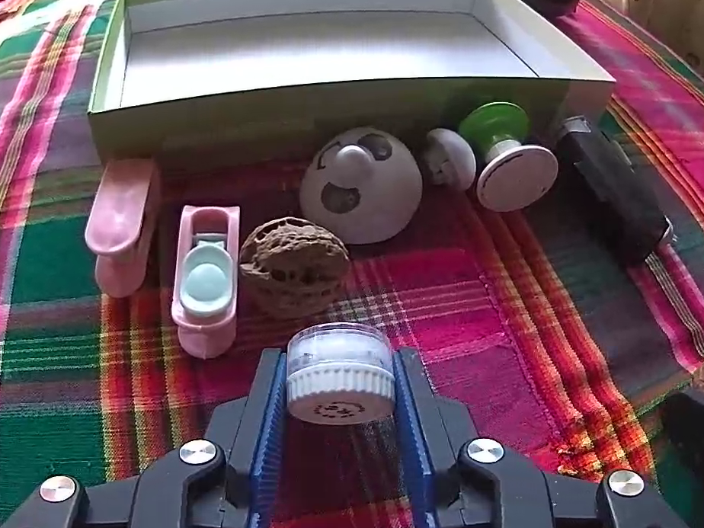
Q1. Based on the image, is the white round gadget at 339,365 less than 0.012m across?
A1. No.

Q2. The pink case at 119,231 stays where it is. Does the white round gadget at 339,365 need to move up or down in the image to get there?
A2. Up.

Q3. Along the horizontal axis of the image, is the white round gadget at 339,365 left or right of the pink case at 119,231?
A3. Right.

